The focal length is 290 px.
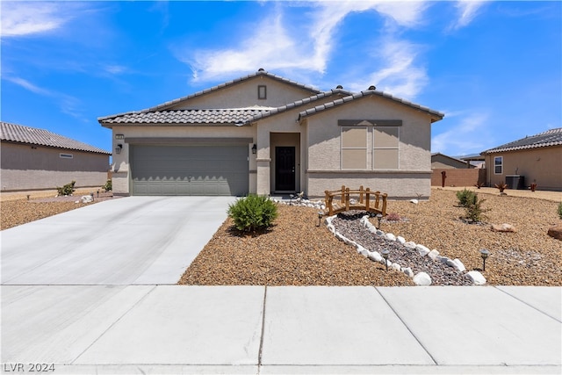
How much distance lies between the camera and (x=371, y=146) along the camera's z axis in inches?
460

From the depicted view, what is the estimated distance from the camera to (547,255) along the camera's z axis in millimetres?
5523

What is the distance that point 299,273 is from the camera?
475 centimetres

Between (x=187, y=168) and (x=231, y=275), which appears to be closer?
(x=231, y=275)

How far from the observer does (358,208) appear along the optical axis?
8422 mm

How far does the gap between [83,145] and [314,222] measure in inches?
982

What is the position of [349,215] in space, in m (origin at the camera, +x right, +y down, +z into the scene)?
(2.09, 0.85, 8.69)

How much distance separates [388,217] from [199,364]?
6.77 metres

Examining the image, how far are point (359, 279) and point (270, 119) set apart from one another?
9329mm

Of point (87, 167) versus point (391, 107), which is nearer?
point (391, 107)

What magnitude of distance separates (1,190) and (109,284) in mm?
18004

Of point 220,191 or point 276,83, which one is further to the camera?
point 276,83

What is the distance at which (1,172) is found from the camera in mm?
16406

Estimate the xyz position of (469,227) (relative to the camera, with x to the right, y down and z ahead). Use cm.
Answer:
(481, 103, 734)

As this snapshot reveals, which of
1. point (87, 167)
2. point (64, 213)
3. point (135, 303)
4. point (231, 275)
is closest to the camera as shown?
point (135, 303)

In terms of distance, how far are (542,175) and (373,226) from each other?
20.2 meters

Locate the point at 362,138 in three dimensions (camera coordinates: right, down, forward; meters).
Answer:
(3.28, -1.99, 11.59)

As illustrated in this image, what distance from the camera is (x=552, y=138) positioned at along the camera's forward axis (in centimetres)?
2084

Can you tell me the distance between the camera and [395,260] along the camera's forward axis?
5.28 meters

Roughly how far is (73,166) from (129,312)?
2267 cm

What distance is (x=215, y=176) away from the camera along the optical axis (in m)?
13.3

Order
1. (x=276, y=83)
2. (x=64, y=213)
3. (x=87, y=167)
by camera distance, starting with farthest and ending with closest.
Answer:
(x=87, y=167) > (x=276, y=83) > (x=64, y=213)

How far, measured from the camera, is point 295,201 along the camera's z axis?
10867 mm
